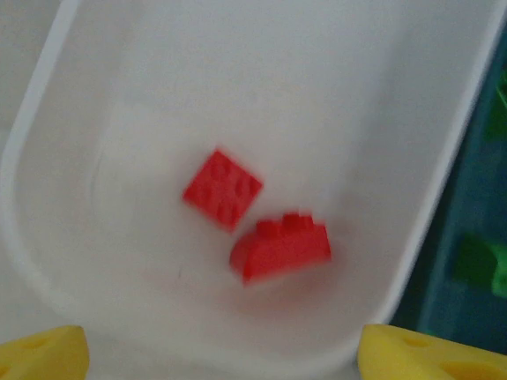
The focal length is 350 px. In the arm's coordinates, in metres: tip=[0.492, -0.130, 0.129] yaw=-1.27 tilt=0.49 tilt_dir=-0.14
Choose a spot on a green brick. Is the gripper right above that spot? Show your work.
Green brick: pixel (480, 264)
Spot straight below the gripper: (179, 274)
Gap right in the image ≈ 0.179 m
Gap up in the image ≈ 0.000 m
Image right, in the arm's axes = (cos(yaw), sin(yaw)) = (cos(-1.27), sin(-1.27)) = (0.296, -0.955)
Image up, in the arm's axes = (-sin(yaw), cos(yaw)) = (0.955, 0.296)
Move = gap right * image right + gap up * image up = 0.179 * (0.296, -0.955) + 0.000 * (0.955, 0.296) = (0.053, -0.171) m
Target = tip + move = (0.492, -0.130) + (0.053, -0.171) = (0.545, -0.301) m
Distance to move = sqrt(0.053^2 + (-0.171)^2) = 0.179 m
Lined up (within 0.02 m)? 0.179 >= 0.02, so no
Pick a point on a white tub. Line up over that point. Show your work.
White tub: pixel (31, 123)
Spot straight below the gripper: (179, 274)
Gap right in the image ≈ -0.059 m
Gap up in the image ≈ 0.066 m
Image right, in the arm's axes = (cos(yaw), sin(yaw)) = (cos(-1.27), sin(-1.27)) = (0.296, -0.955)
Image up, in the arm's axes = (-sin(yaw), cos(yaw)) = (0.955, 0.296)
Move = gap right * image right + gap up * image up = -0.059 * (0.296, -0.955) + 0.066 * (0.955, 0.296) = (0.046, 0.076) m
Target = tip + move = (0.492, -0.130) + (0.046, 0.076) = (0.538, -0.054) m
Distance to move = sqrt(0.046^2 + 0.076^2) = 0.089 m
Lined up before moving (within 0.02 m)? 0.089 >= 0.02, so no
